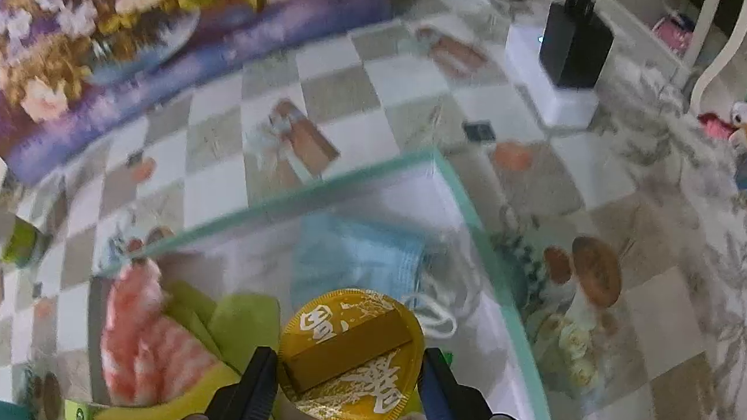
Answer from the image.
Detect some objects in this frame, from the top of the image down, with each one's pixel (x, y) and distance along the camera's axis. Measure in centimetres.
1. white power strip: [556, 107]; 22.9 cm
2. blue face mask: [332, 252]; 21.6 cm
3. green cloth: [240, 323]; 23.3 cm
4. pink striped cloth: [148, 357]; 18.8 cm

